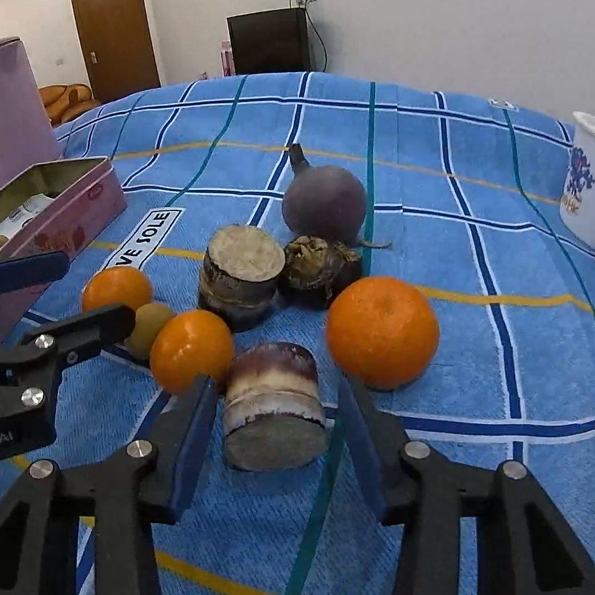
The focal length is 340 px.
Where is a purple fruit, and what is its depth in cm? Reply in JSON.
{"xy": [324, 202], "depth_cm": 17.8}
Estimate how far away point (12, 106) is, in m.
0.29
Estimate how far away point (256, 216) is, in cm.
23.6
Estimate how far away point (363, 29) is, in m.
1.17
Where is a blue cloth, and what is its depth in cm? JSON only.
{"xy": [519, 380], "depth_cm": 12.4}
